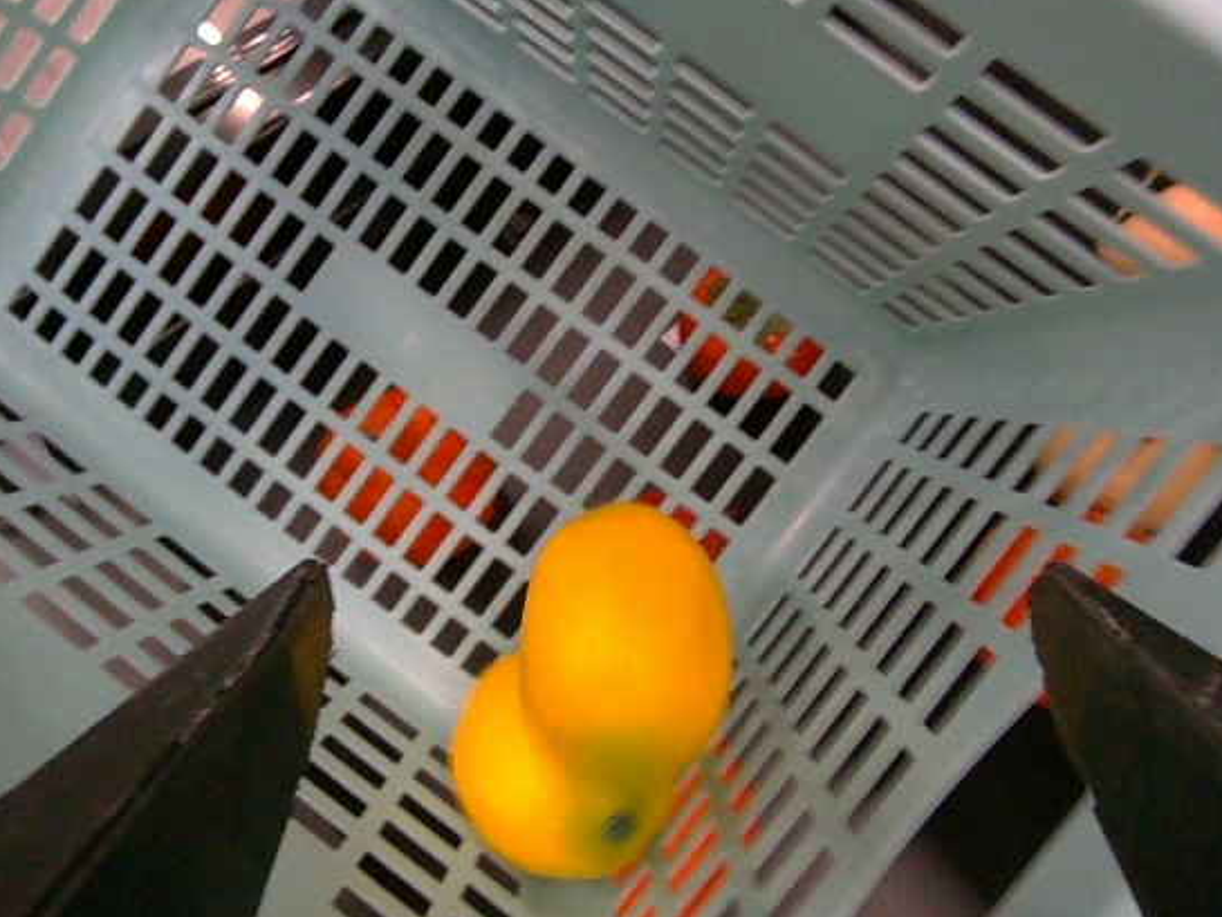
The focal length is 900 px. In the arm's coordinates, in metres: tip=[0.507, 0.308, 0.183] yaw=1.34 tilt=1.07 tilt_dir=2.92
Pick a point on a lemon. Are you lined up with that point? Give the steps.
Lemon: at (563, 823)
Spot straight below the gripper: (628, 793)
Offset right in the image ≈ -0.018 m
Offset up in the image ≈ -0.006 m
Image right, in the arm's axes = (cos(yaw), sin(yaw)) = (cos(1.34), sin(1.34)) = (0.229, 0.973)
Image up, in the arm's axes = (-sin(yaw), cos(yaw)) = (-0.973, 0.229)
Move = offset right × image right + offset up × image up = -0.018 × (0.229, 0.973) + (-0.006) × (-0.973, 0.229) = (0.002, -0.019) m
Target = tip + move = (0.507, 0.308) + (0.002, -0.019) = (0.509, 0.289) m
Distance to move = √(0.002² + (-0.019)²) = 0.019 m
Lined up (within 0.02 m)? 0.019 < 0.02, so yes
